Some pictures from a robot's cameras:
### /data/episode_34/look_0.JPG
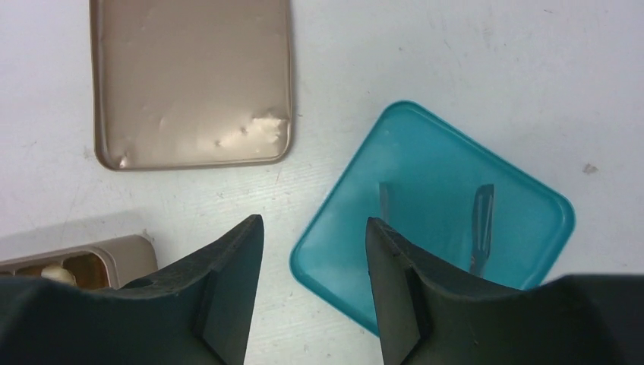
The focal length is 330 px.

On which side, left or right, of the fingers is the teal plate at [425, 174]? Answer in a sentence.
I'm going with right.

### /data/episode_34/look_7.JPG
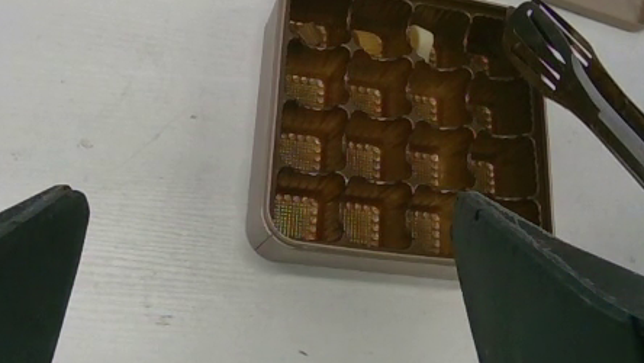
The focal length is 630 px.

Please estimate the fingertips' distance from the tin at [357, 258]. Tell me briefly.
Roughly 23.5 cm.

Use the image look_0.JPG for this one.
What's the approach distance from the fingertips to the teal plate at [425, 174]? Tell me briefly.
Roughly 10.8 cm.

